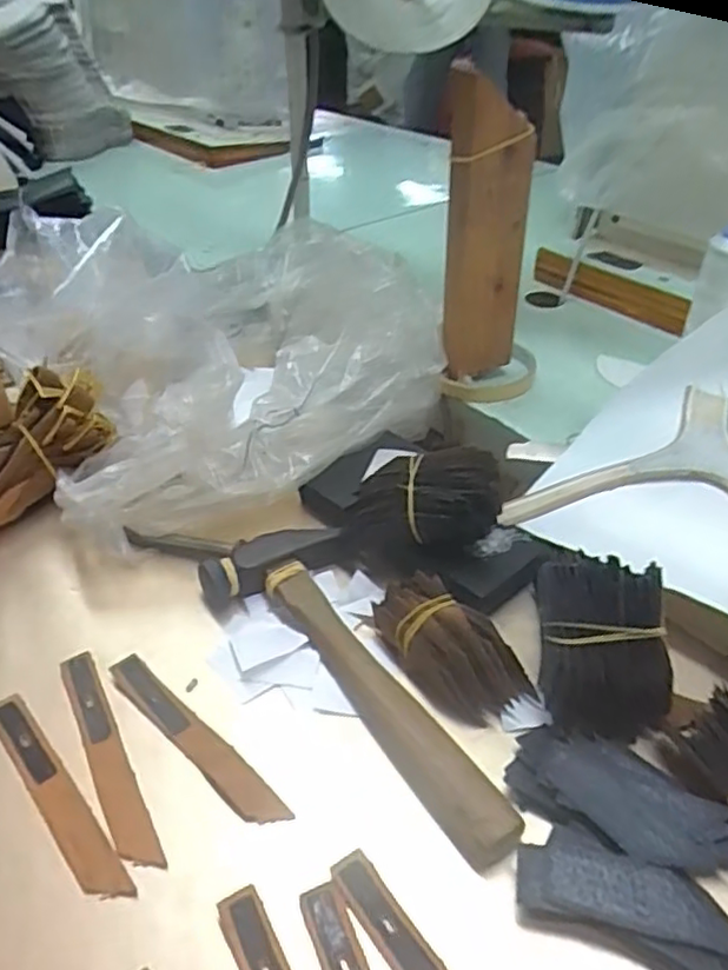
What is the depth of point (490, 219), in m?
0.475
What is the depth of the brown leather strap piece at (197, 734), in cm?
35.8
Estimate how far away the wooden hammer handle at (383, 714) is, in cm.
36.5
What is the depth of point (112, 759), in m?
0.352
